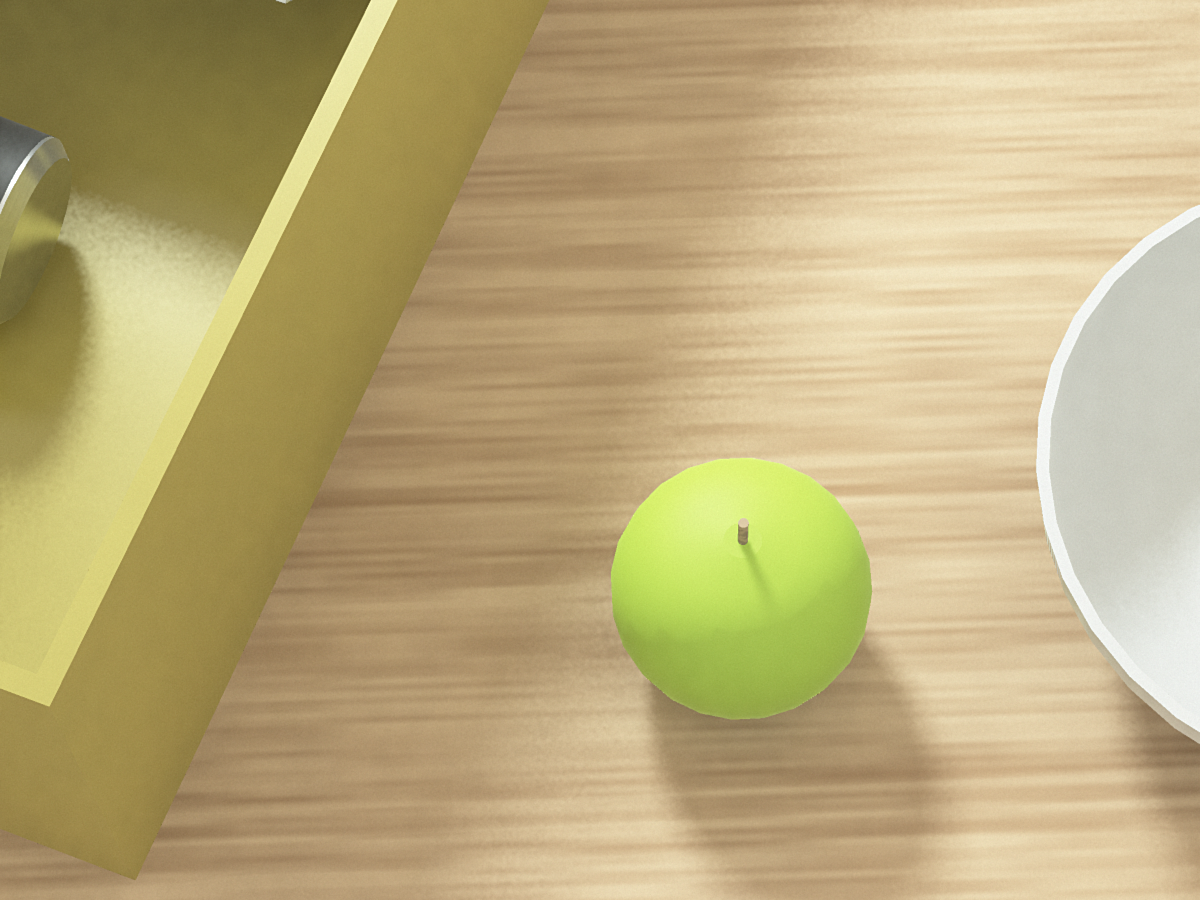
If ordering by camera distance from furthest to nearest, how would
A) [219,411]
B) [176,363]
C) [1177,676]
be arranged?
[176,363] → [1177,676] → [219,411]

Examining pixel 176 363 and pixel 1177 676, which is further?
pixel 176 363

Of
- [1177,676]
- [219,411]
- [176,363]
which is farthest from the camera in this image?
[176,363]

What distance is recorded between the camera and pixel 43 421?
85.6 cm

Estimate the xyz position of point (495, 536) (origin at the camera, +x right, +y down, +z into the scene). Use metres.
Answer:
(-0.027, 0.022, 0.842)

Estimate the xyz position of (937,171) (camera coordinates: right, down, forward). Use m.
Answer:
(0.091, -0.075, 0.885)

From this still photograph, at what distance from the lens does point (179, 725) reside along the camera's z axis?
79.7 cm

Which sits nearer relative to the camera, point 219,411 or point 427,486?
point 219,411

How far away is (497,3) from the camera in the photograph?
0.86 metres

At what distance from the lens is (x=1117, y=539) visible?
32.39 inches

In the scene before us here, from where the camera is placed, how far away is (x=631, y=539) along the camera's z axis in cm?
79.2

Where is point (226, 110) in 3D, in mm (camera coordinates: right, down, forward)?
(-101, -92, 894)

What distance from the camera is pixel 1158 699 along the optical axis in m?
0.77

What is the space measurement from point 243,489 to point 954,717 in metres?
0.18

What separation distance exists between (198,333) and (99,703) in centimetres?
16.1

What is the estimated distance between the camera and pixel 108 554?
2.334 feet

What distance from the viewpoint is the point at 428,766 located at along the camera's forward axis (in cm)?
81.6

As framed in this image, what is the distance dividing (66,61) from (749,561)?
25.9cm

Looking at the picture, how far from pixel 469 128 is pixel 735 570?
6.50 inches

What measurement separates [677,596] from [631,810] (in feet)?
0.21

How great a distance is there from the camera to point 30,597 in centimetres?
83.5

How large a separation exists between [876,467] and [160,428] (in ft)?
0.69
